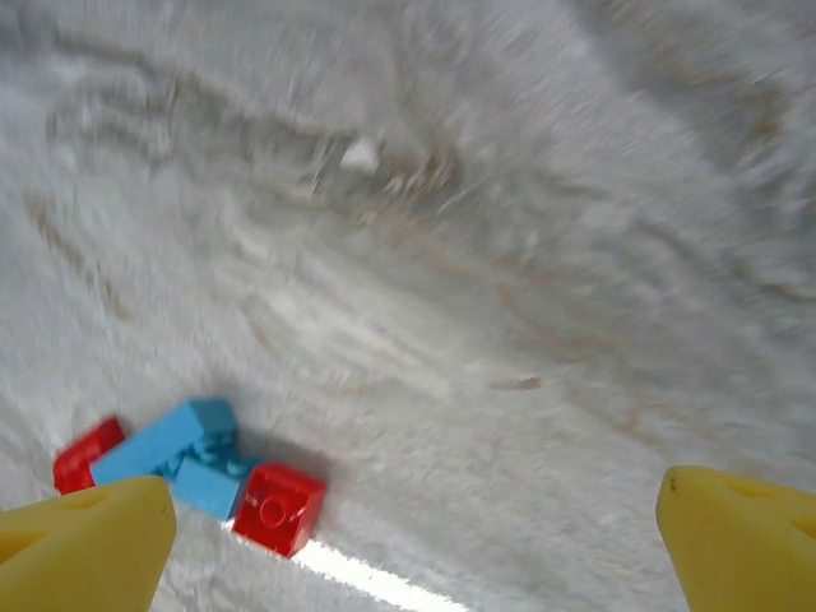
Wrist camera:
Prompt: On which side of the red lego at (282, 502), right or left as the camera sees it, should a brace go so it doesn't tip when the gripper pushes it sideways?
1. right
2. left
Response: 2. left

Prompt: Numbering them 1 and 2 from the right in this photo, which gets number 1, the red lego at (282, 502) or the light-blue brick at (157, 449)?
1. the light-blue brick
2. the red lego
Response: 2. the red lego

